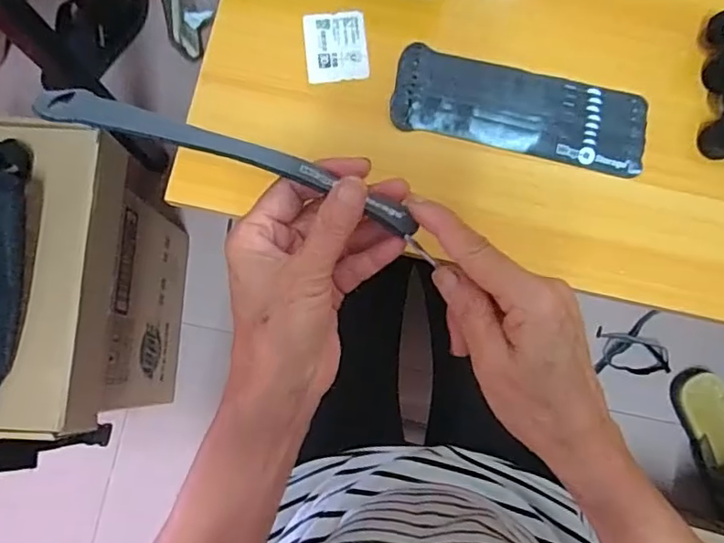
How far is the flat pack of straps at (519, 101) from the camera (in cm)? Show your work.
Edges: (394, 83), (646, 137)
Real size ~ 20.4 cm
Size in pixels = sqrt((646 - 394)**2 + (137 - 83)**2) = 258 px
Focal length ~ 560 px
Depth = focal length * real size / size in pixels = 560 * 20.4 / 258 = 44.3 cm
